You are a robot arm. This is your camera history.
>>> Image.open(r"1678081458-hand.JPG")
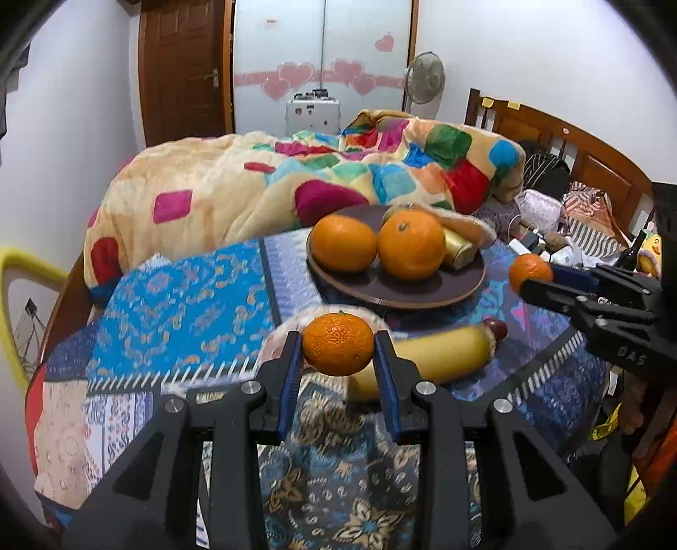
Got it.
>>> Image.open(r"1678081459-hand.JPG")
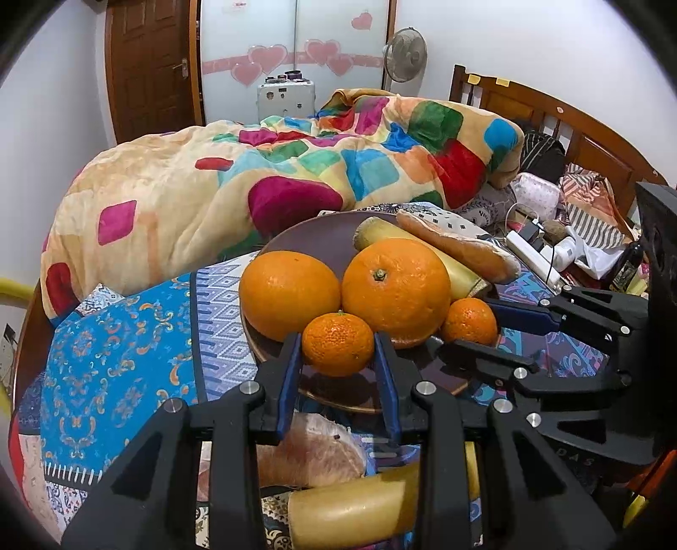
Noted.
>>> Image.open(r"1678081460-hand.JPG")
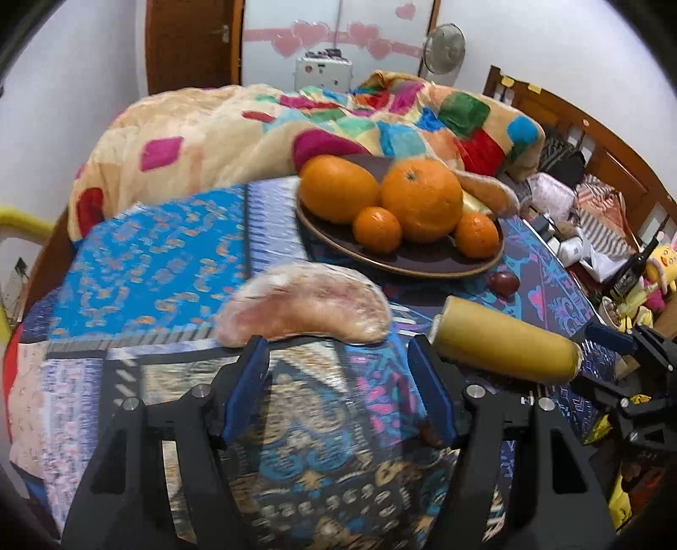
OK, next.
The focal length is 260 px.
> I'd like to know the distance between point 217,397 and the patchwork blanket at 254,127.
Somewhere around 20.2 inches.
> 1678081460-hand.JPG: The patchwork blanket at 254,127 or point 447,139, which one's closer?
It looks like the patchwork blanket at 254,127 is nearer.
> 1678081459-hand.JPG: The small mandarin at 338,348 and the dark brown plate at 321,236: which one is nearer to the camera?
Closer: the small mandarin
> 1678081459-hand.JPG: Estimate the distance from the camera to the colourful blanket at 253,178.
It's 14.3 inches away.
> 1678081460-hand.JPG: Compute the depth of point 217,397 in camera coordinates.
2.8 inches, roughly.
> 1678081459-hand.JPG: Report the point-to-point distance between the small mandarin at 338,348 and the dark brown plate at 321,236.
Around 5.8 inches, point to point.
